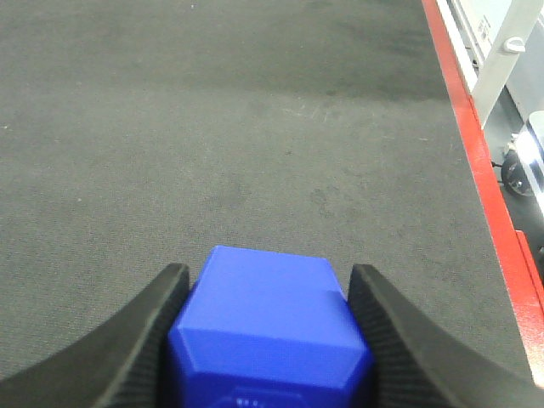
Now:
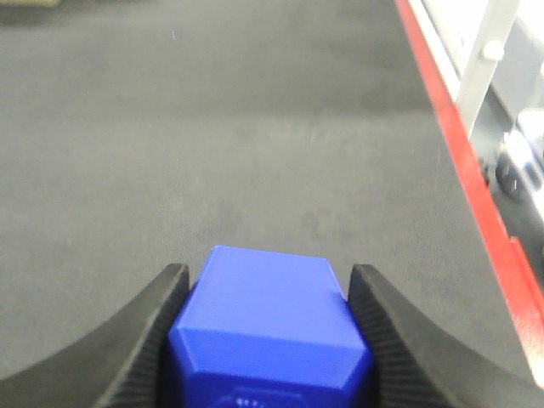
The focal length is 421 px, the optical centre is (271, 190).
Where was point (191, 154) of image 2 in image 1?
[204, 124]
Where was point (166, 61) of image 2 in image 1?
[183, 31]
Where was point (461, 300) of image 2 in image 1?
[464, 285]
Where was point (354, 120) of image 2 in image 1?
[368, 103]
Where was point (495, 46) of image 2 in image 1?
[516, 42]
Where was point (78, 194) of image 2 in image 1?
[89, 154]
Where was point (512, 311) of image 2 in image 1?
[513, 300]
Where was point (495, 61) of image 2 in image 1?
[516, 54]
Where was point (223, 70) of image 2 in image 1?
[241, 44]
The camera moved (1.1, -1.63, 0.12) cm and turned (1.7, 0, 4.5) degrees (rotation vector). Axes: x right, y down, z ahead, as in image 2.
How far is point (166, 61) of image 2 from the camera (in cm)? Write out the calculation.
Match in image 1: (183, 31)
Lens distortion: small
Without the rotation = (183, 31) rotated by (-1.7, 0, -4.5) degrees = (172, 52)
Shift in y = 52 - 61 = -9 px, too small to triangulate
Depth by eye ≈ 76.1 cm
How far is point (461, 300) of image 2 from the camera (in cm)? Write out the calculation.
Match in image 1: (464, 285)
Lens distortion: small
Without the rotation = (464, 285) rotated by (-1.7, 0, -4.5) degrees = (473, 283)
Shift in y = 283 - 300 = -17 px
Pixels from centre = 283 - 190 = 93 px
Depth = (focal length × move down - pixels from centre × move ahead) / shift = (421 × (-1.63) - 93 × 0.12) / (-17) = (-686.23 - 11.16) / (-17) = -697.39 / (-17) = 41.0 cm
